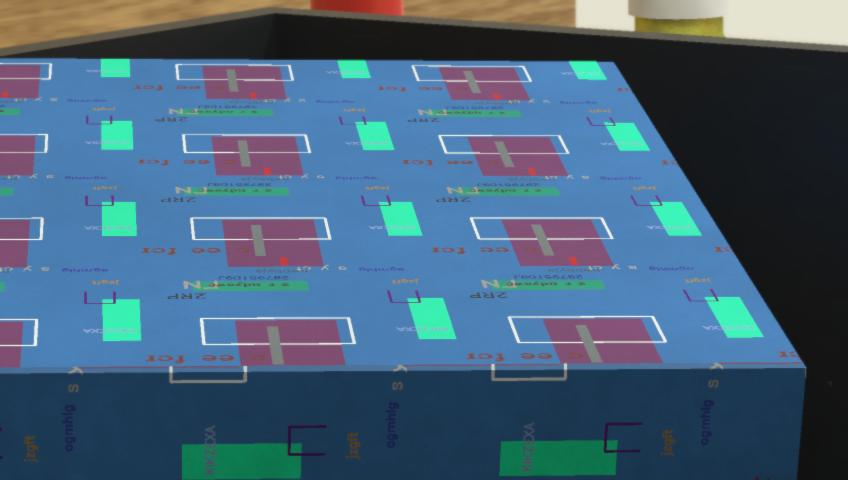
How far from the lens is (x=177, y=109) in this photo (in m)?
0.64

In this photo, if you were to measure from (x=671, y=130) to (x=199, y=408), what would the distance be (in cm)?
27.5

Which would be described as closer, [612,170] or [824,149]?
[612,170]

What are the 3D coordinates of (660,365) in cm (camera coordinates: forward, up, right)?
(50.4, -2.2, 4.2)

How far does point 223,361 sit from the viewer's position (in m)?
0.50

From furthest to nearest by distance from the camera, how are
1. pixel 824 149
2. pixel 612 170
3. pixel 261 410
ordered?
1. pixel 824 149
2. pixel 612 170
3. pixel 261 410

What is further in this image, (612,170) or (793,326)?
(793,326)

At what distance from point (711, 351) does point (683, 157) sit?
0.779ft

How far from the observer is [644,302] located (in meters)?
0.53

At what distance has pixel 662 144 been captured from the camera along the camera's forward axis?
24.79 inches

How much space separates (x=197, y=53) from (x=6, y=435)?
31.0 centimetres

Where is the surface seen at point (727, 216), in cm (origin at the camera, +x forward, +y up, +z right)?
(73.9, 0.6, 7.9)

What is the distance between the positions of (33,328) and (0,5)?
4.52 metres

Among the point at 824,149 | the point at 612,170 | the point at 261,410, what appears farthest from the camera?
the point at 824,149

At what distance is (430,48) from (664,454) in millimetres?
295

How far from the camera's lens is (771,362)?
50.7 cm

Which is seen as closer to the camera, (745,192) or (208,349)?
(208,349)

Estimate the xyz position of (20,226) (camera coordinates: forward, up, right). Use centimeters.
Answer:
(56.2, 0.3, -8.0)

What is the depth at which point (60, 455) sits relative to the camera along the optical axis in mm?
497

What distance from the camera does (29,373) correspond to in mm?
491

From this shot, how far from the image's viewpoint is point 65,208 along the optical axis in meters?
0.57

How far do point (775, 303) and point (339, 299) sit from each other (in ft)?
0.76

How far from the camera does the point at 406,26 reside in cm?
79.1
